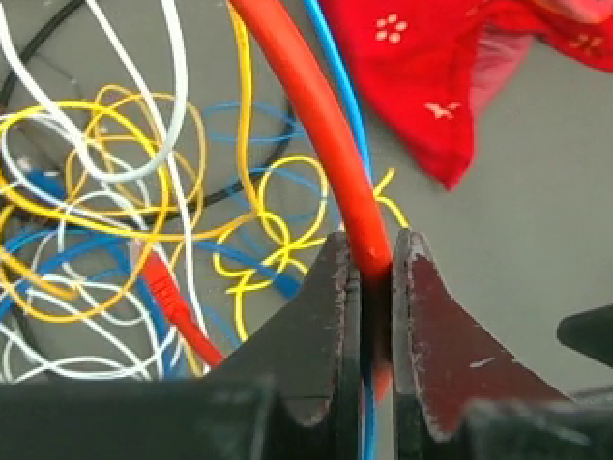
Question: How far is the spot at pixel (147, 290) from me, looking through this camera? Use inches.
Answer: The spot at pixel (147, 290) sits about 19.7 in away.

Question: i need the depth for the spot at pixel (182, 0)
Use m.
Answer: The depth is 0.591 m.

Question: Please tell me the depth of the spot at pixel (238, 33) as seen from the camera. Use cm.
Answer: I'd estimate 58.8 cm.

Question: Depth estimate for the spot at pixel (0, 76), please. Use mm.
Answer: 519 mm.

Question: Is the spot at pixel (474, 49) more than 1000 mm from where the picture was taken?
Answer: No.

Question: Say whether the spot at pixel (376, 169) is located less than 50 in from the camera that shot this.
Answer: Yes.

